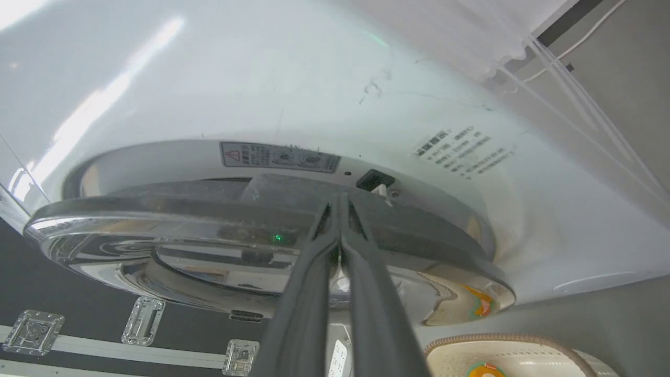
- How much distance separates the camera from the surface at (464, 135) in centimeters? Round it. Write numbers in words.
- twelve centimetres
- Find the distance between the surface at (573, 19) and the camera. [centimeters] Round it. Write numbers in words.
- fifty-three centimetres
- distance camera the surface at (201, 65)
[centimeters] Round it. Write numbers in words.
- nine centimetres
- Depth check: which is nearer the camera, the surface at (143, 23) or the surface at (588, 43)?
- the surface at (143, 23)
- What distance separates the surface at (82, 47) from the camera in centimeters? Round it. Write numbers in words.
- nine centimetres
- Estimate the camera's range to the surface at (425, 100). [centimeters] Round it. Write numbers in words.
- ten centimetres
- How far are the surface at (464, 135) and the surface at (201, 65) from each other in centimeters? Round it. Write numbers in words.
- eleven centimetres
